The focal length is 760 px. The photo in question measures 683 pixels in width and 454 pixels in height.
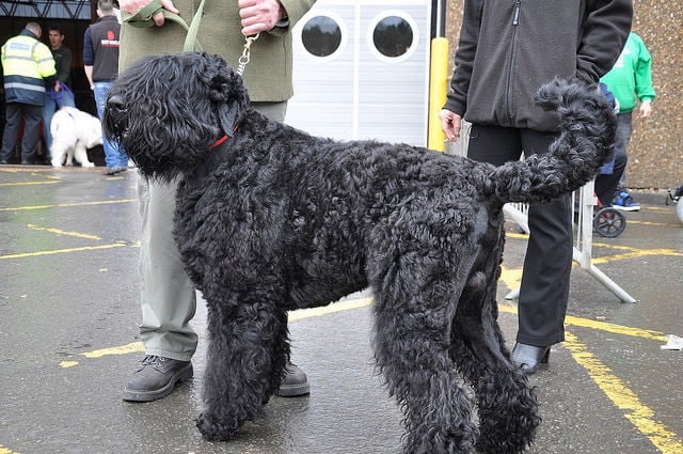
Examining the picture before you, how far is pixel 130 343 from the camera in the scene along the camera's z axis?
433cm

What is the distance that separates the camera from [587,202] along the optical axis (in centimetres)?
561

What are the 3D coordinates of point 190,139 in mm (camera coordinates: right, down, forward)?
(-576, -334, 2891)

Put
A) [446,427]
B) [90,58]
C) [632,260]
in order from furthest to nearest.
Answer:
[90,58]
[632,260]
[446,427]

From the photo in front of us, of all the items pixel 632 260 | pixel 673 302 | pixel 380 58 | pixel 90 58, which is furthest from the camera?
pixel 90 58

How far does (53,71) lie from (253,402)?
13.4 m

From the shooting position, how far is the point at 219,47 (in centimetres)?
352

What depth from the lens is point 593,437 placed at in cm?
322

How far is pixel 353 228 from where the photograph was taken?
283 centimetres

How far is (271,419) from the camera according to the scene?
339cm

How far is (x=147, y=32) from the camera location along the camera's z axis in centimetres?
352

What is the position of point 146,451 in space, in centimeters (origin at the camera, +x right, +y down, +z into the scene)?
(-77, 89, 301)

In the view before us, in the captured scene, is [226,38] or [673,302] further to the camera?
[673,302]

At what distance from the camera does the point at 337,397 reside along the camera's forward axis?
3643mm

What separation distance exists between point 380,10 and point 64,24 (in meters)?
25.0

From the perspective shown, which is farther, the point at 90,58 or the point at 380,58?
the point at 90,58

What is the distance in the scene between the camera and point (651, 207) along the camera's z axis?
10.4 metres

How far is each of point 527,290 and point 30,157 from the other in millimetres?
13594

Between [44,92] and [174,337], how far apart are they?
12805mm

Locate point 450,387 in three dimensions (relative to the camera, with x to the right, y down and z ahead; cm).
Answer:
(39, 57, 271)

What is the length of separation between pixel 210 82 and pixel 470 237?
1.16 meters

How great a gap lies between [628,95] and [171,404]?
6953mm

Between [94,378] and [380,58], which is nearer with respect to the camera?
[94,378]
